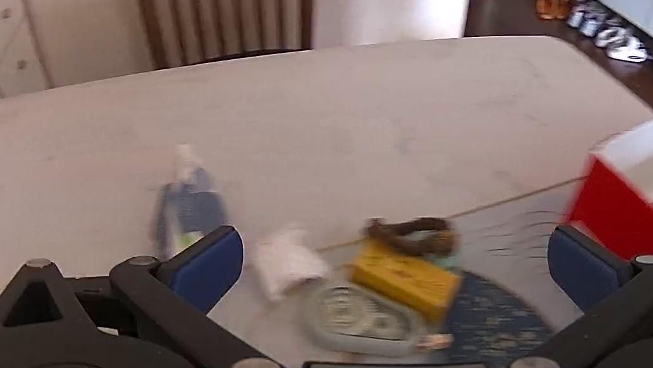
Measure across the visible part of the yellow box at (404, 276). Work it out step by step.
Physical size ≈ 3.4 cm
Edge pixels: (393, 299), (415, 256)
Size in pixels = √((415 − 393)² + (299 − 256)²) = 48 px
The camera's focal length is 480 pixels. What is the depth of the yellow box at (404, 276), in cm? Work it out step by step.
Distance from the camera = focal length × physical size ÷ size in pixels = 480 × 3.4 ÷ 48 = 34.0 cm
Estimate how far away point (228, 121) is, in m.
0.48
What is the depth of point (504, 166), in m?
0.46
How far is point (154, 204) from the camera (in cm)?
38.1
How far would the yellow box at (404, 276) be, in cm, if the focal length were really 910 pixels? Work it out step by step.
Distance from the camera = focal length × physical size ÷ size in pixels = 910 × 3.4 ÷ 48 = 64.5 cm
